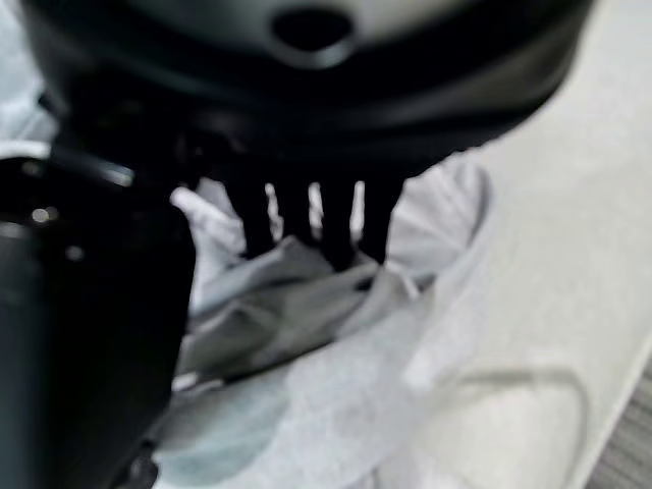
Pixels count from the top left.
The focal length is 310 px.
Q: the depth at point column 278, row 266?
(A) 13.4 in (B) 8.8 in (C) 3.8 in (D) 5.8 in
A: (C) 3.8 in
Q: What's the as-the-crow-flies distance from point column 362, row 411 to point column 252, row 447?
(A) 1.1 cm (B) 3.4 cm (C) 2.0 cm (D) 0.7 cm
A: (B) 3.4 cm
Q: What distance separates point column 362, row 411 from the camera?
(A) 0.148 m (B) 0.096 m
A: (B) 0.096 m
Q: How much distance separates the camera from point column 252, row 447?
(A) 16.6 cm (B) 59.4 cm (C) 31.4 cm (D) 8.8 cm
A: (D) 8.8 cm
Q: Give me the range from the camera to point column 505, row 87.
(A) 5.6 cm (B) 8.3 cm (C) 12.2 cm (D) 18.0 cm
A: (A) 5.6 cm
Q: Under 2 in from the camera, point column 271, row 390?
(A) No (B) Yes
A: (A) No
